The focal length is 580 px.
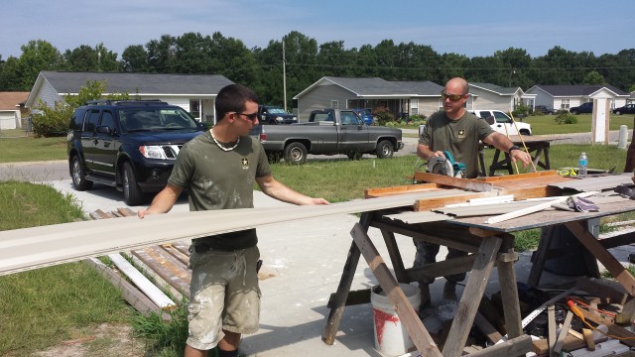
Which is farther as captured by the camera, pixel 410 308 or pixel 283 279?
pixel 283 279

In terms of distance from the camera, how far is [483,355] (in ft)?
12.2

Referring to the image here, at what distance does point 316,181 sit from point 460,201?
30.0 ft

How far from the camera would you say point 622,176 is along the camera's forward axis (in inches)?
213

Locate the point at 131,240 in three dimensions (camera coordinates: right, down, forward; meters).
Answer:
(-0.97, 0.32, 3.05)

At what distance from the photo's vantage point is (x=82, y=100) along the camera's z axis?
30.8 meters

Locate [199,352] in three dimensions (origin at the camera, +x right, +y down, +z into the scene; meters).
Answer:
(-0.70, 1.04, 3.48)

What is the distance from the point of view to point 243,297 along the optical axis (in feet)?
12.1

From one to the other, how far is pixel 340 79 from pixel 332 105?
2.54 meters

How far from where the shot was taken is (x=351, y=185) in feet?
41.2

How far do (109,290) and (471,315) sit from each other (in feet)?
11.9

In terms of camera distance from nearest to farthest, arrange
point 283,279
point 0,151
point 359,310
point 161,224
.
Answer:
point 161,224
point 359,310
point 283,279
point 0,151

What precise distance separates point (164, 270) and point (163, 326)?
180 centimetres

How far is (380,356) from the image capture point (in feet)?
14.1

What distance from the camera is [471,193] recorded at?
14.1 feet

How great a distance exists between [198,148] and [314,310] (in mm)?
2280

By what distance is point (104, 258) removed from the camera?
22.3 ft

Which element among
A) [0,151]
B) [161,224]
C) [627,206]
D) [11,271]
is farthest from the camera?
[0,151]

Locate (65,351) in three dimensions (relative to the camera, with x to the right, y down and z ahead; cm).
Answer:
(-192, 132, 446)

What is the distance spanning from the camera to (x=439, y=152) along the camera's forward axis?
4.93 m

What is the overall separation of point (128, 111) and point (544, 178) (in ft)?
28.9

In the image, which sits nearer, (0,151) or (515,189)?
(515,189)

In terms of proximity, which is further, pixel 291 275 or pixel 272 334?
pixel 291 275
